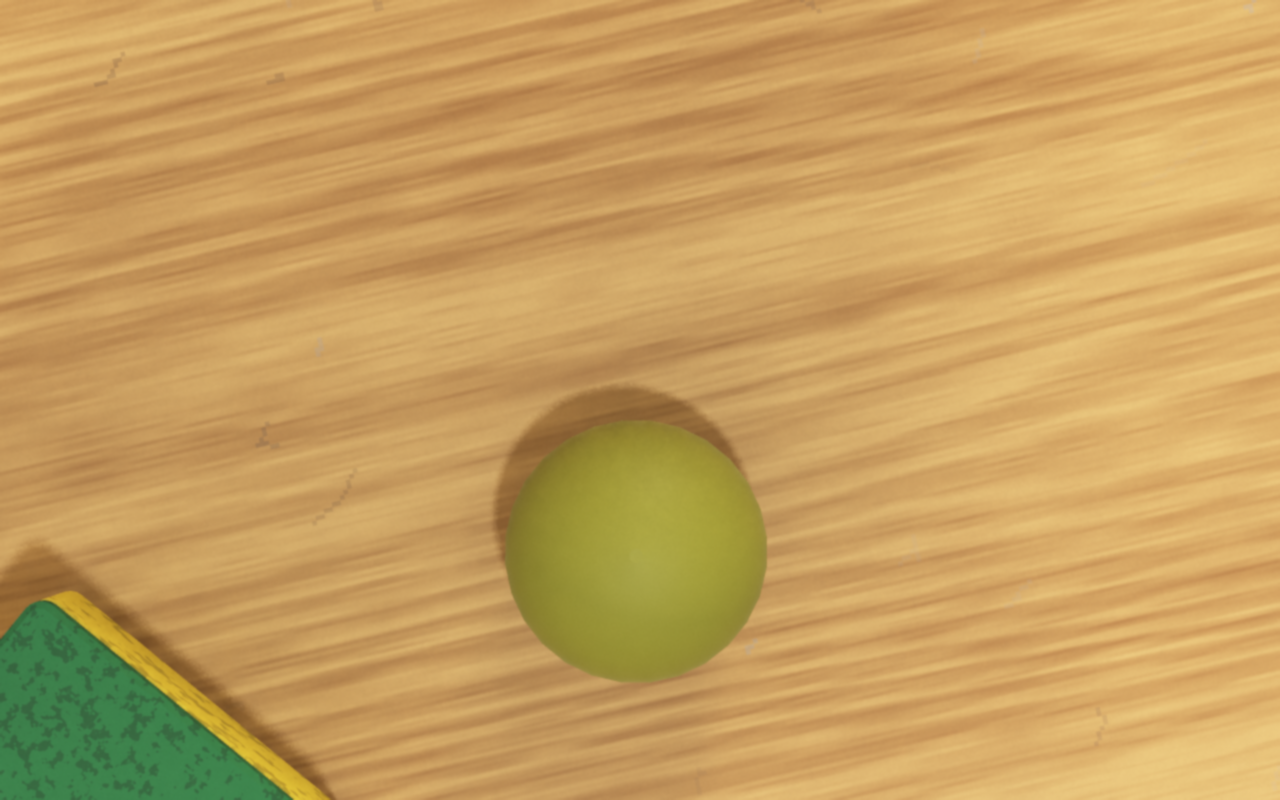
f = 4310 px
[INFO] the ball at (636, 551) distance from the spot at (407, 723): 0.061 m
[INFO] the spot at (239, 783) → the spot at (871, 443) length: 0.113 m
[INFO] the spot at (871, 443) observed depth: 0.672 m
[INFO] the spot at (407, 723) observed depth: 0.672 m
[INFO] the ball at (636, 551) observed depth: 0.632 m
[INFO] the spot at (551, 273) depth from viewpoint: 0.672 m
